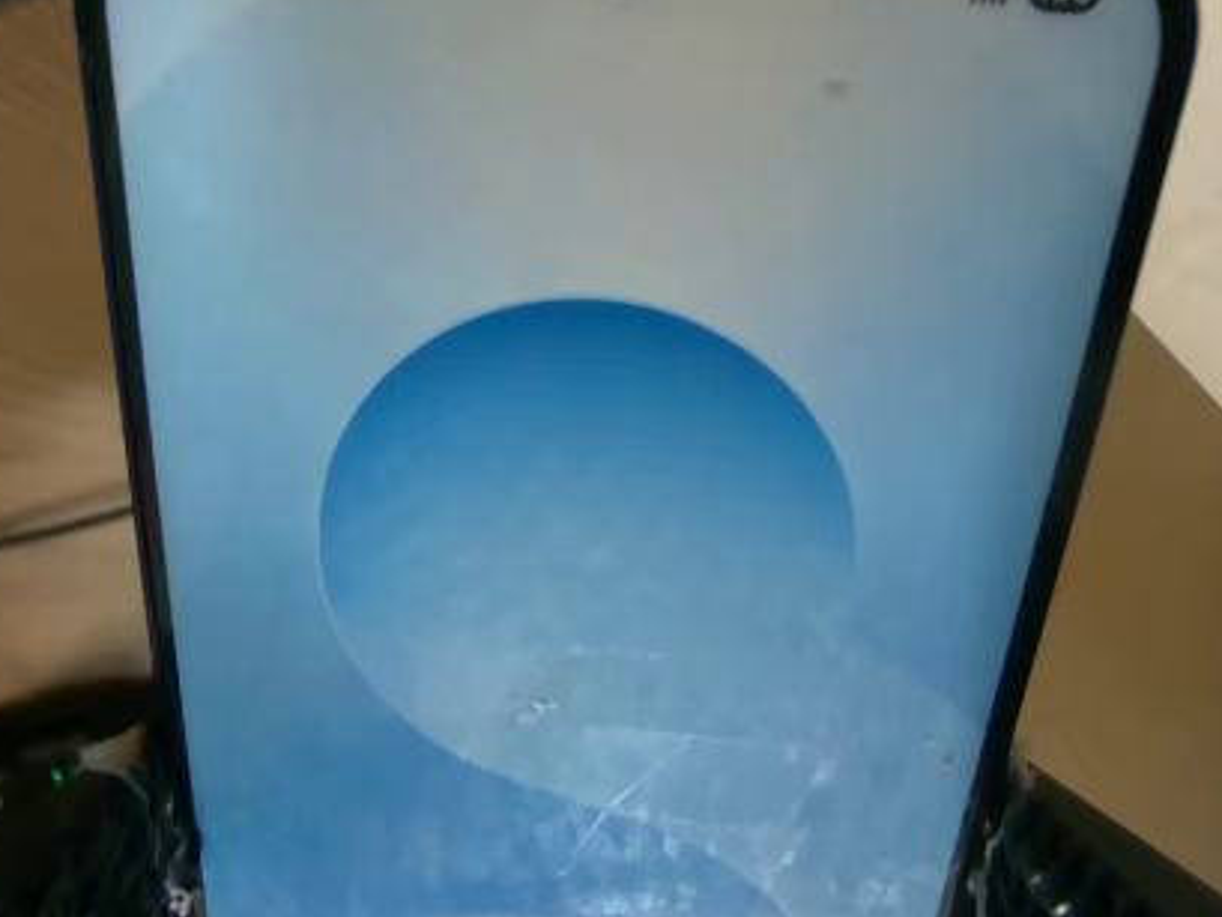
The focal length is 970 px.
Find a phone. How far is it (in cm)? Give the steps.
Location: (625, 213)
Edges: (132, 457), (1083, 457)
Size in pixels = 1083 − 132 = 951 px
Real size ≈ 7.6 cm
Depth = focal length × real size / size in pixels = 970 × 7.6 / 951 = 7.8 cm
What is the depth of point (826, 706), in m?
0.085
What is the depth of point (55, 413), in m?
0.295
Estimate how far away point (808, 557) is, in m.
0.080
